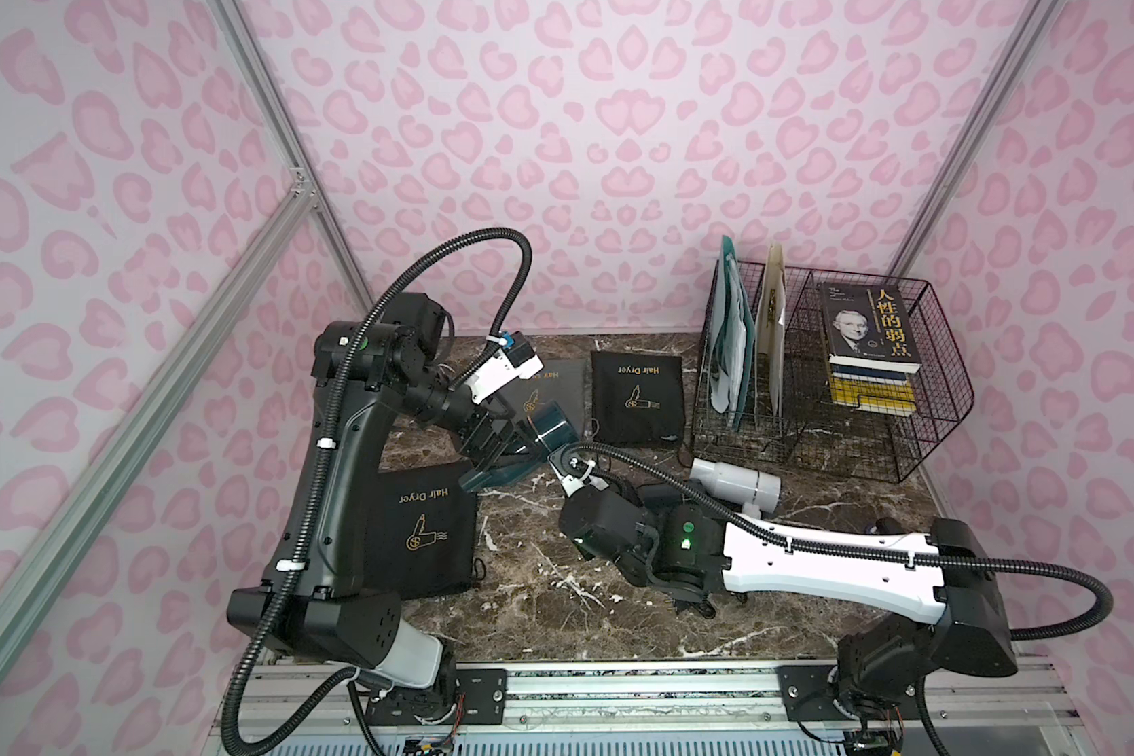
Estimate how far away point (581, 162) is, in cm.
95.9
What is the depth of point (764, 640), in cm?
80.4
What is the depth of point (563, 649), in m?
0.797
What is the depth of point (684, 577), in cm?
49.1
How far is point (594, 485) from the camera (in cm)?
60.1
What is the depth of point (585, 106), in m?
0.890
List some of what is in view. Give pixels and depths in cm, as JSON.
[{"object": "yellow striped book", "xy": [845, 380], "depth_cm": 98.9}, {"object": "black wire basket", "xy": [880, 353], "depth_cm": 88.3}, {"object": "black pouch at back", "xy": [631, 391], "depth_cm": 111.9}, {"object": "black portrait book", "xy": [868, 326], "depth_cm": 93.4}]
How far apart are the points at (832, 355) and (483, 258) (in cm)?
73.4
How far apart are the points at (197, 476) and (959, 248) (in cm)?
133.9
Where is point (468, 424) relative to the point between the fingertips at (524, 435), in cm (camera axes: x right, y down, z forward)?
-5.2, -2.2, -8.6
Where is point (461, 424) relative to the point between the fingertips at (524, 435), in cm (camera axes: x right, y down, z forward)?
-6.0, -2.2, -8.7
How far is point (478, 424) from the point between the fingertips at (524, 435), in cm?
11.1
